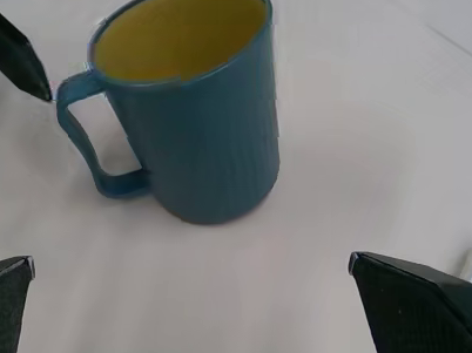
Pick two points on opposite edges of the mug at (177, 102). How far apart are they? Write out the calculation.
True size ≈ 10.0 cm
Opposite edges: (56, 109), (276, 98)
Apparent size = √((276 − 56)² + (109 − 98)²) = 220 px
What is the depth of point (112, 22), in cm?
21.2
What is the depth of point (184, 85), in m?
0.18
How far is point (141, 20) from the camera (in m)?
0.22
